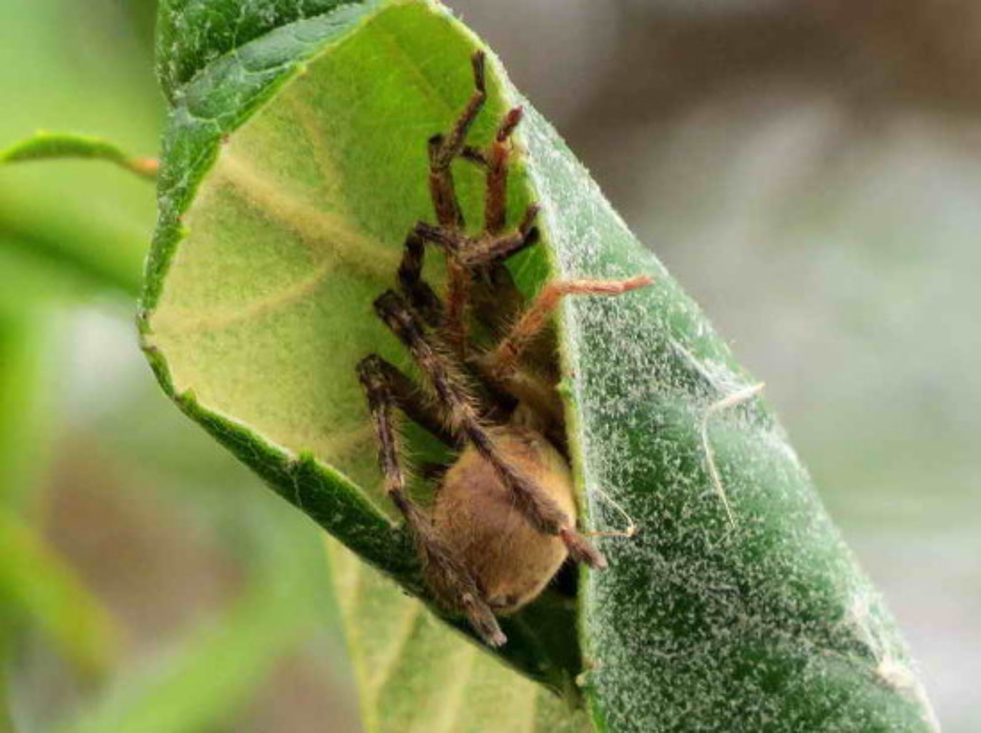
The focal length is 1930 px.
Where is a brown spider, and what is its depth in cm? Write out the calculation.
Location: (480, 395)
Edges: (475, 57), (496, 641)
Span in pixels = √((496 − 475)² + (641 − 57)²) = 584 px
Real span ≈ 3.2 cm
Depth = focal length × real span ÷ span in pixels = 1930 × 3.2 ÷ 584 = 10.6 cm
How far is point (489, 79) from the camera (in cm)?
9.1
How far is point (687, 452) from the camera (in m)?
0.095
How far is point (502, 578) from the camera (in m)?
0.103
